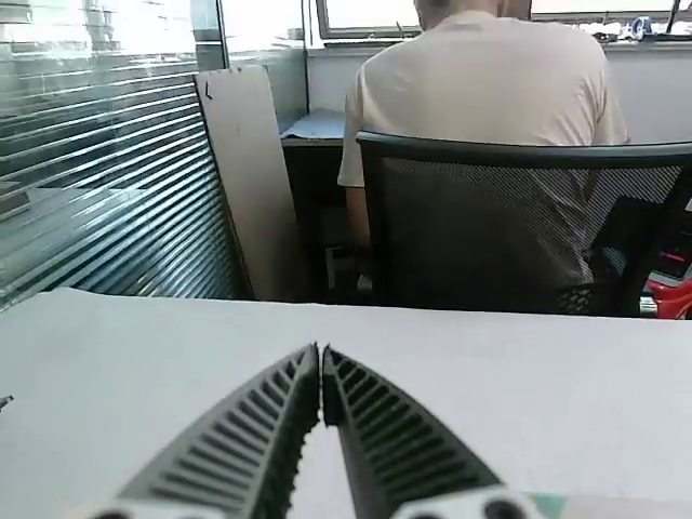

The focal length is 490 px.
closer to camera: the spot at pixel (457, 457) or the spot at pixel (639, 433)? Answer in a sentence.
The spot at pixel (457, 457) is closer.
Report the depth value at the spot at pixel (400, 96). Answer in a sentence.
It's roughly 83.3 centimetres from the lens.
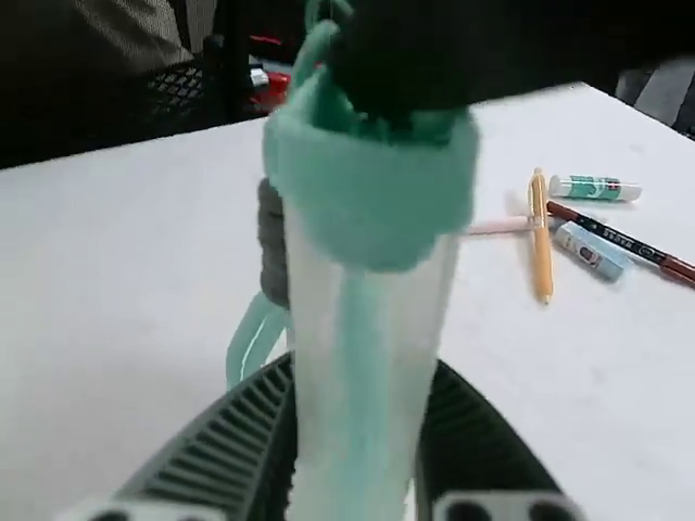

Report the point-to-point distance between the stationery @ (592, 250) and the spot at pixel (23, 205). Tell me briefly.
roughly 43.7 centimetres
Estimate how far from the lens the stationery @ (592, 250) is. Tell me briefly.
Depth: 35.3 centimetres.
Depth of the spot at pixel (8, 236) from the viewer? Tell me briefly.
Close to 36.7 centimetres.
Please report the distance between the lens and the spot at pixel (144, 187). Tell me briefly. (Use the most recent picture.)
Around 41.0 centimetres.
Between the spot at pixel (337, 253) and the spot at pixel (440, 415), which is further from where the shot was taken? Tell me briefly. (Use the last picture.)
The spot at pixel (440, 415), I'd say.
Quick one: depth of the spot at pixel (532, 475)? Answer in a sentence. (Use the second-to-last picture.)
The depth is 36.2 centimetres.
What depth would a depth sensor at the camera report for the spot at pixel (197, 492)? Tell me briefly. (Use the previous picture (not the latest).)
Maybe 8.4 centimetres.
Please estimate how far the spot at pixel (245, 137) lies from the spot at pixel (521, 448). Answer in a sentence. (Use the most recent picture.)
My estimate is 42.6 centimetres.
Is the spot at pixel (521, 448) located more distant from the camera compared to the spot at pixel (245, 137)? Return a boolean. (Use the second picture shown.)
False
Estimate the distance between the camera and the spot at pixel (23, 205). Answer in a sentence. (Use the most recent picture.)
Its depth is about 39.2 centimetres.
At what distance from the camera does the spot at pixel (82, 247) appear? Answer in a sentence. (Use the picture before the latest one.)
That's 79.5 centimetres.
